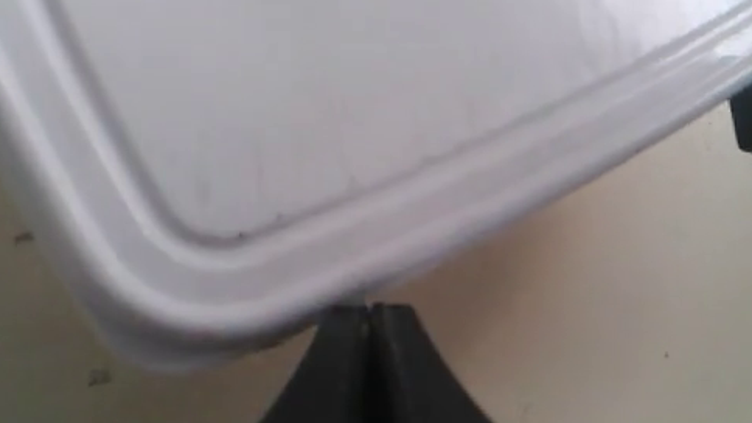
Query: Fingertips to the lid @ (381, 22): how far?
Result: approximately 2.6 in
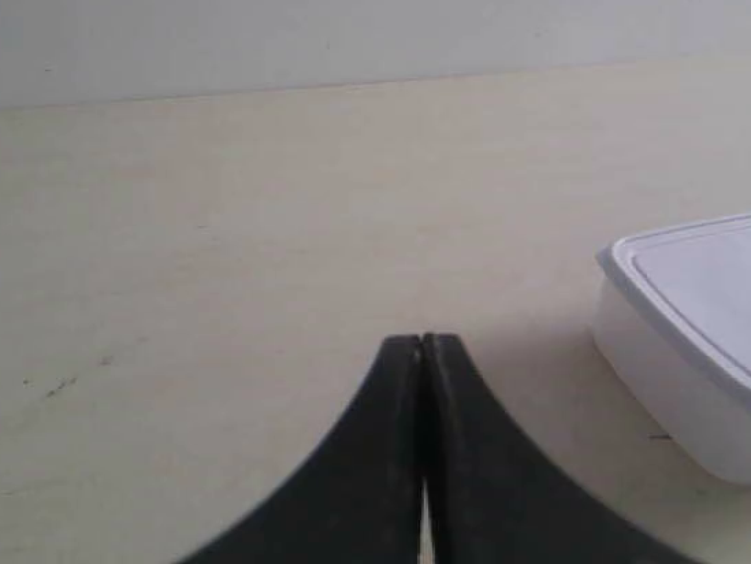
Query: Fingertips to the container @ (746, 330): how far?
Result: approximately 10.5 in
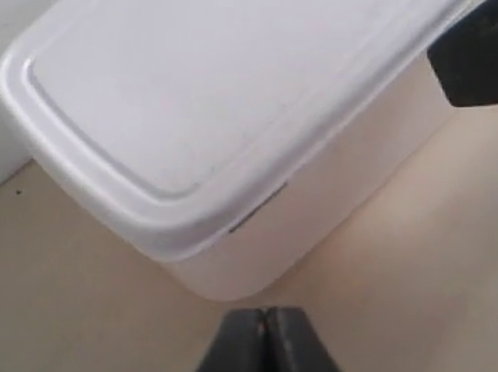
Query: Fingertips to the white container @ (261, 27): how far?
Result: approximately 5.3 in
